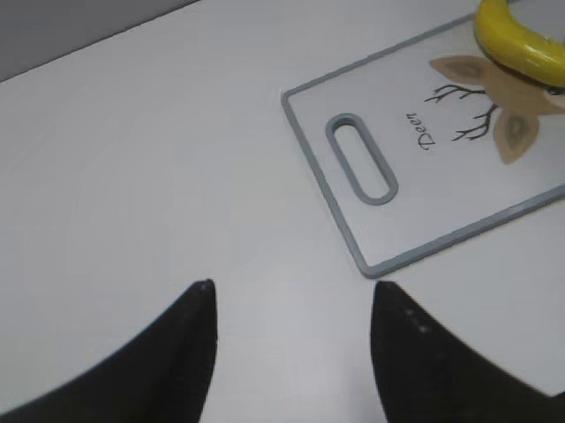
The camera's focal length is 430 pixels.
**which way from the banana is the gripper in the image, left or right?**
left

**Does the gripper lie to the left of the cutting board @ (454, 152)? Return a boolean.**
true

**Should the gripper move down or up in the image to stay away from the banana?**
down

**If someone slid the cutting board @ (454, 152) over to the banana, would it travel up or down in the frame?**
up

